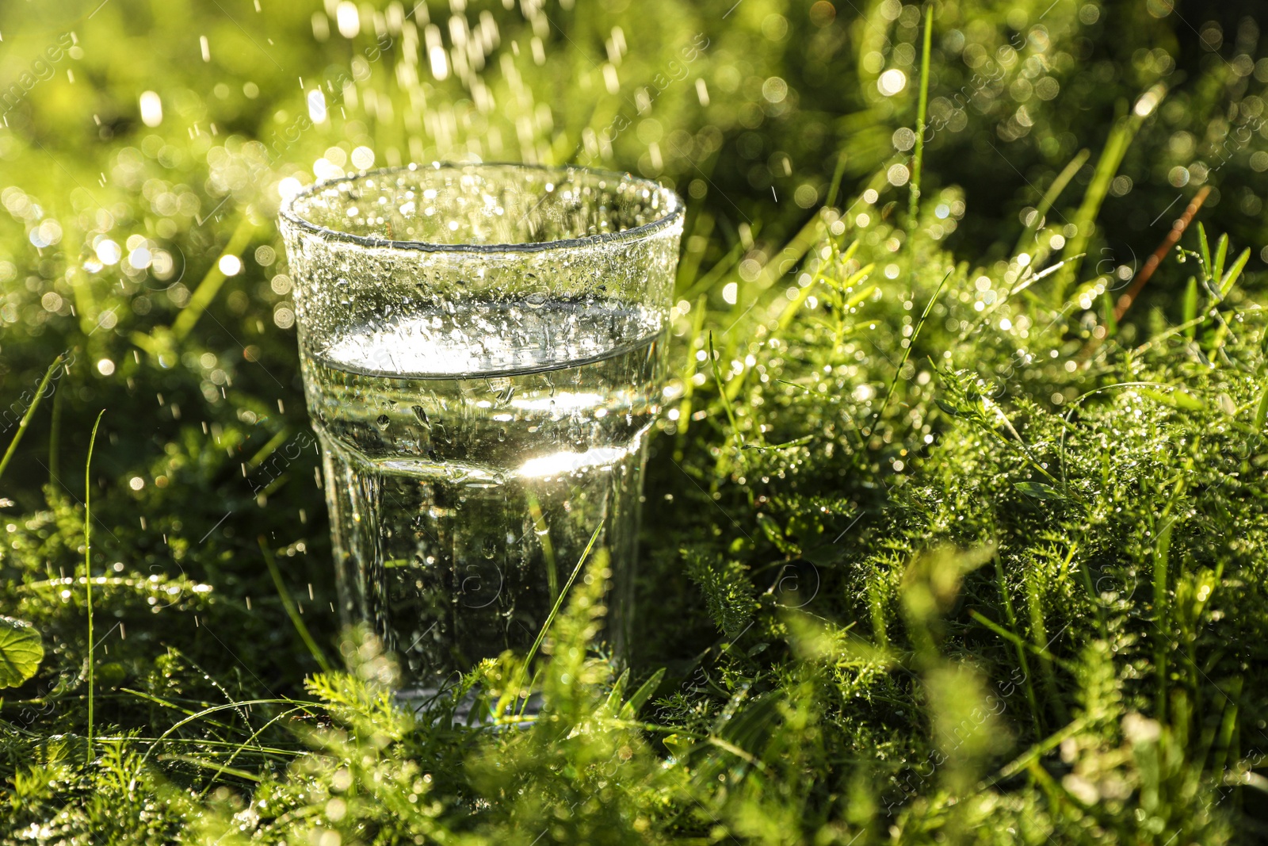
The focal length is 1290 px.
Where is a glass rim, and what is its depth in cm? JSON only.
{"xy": [483, 249], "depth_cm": 25.9}
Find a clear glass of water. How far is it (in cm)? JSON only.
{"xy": [482, 389], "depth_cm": 27.8}
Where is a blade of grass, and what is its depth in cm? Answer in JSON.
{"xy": [89, 568], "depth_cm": 27.6}
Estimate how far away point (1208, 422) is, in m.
0.28
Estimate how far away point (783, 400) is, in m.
0.33
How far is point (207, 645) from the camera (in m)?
0.33
